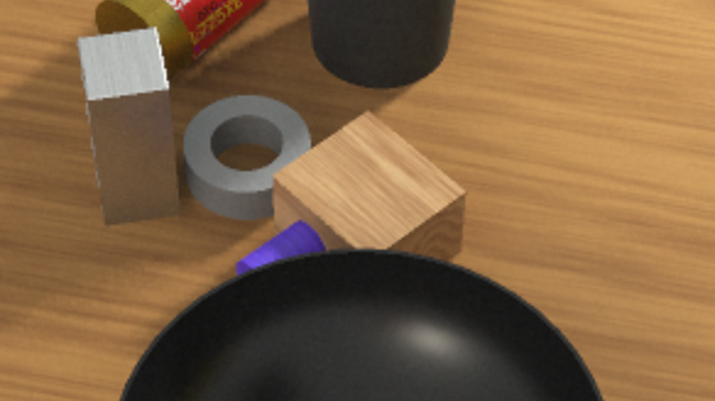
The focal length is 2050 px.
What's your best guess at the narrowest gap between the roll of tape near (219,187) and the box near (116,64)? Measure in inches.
0.2
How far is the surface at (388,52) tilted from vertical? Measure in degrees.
3
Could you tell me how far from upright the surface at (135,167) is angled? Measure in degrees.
0
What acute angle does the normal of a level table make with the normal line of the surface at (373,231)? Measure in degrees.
0
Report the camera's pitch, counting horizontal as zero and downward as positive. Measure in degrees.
51
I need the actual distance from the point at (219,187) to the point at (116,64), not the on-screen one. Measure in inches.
3.0
